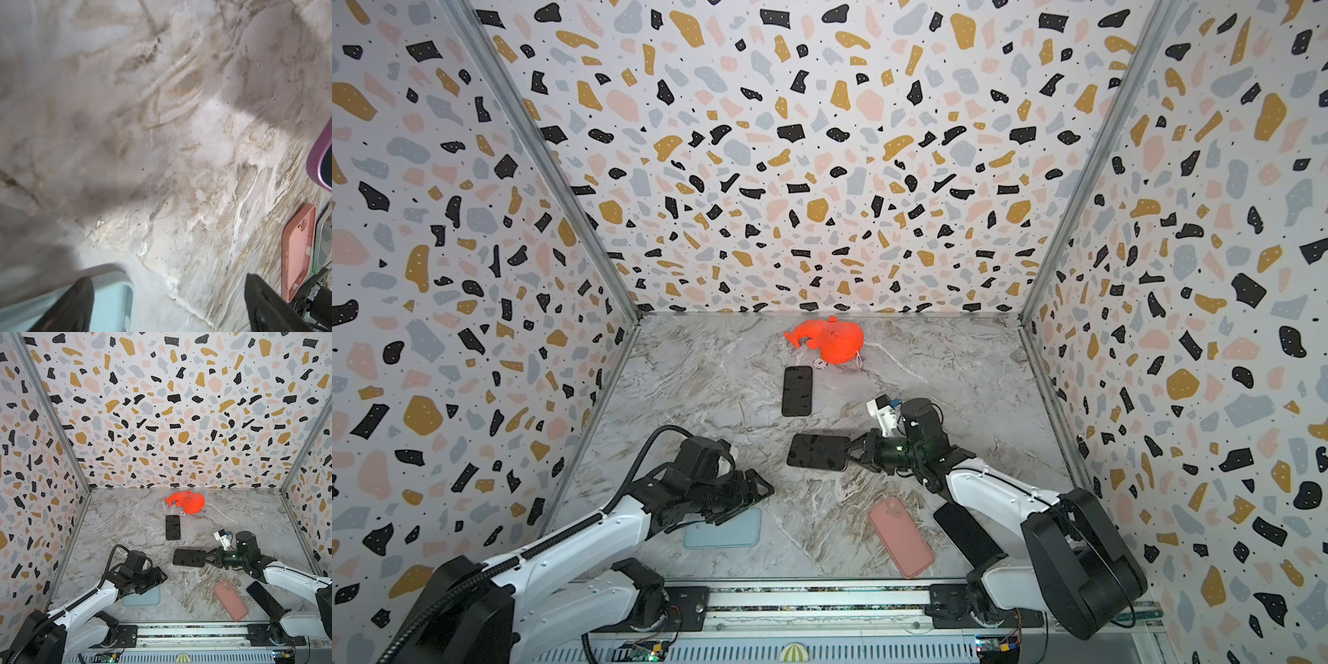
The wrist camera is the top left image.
Lateral shift needed to align the end effector with the light blue case at (110,311)? A rough figure will do. Spell it out.
Answer: left: three centimetres
left or right of the jaws: the pink case at (298,252)
Answer: right
Camera-to-light blue case at (110,311) range? A rough figure will do. Spell it out.
Answer: twelve centimetres
From the fingertips, how far forward (along the gripper axis) is the pink case at (298,252)? A rough figure will do. Spell it out.
Answer: sixteen centimetres
How big a vertical shift, in the gripper's own frame, aims the gripper at the light blue case at (110,311)? A rough figure will do. Spell it out.
Answer: down: four centimetres
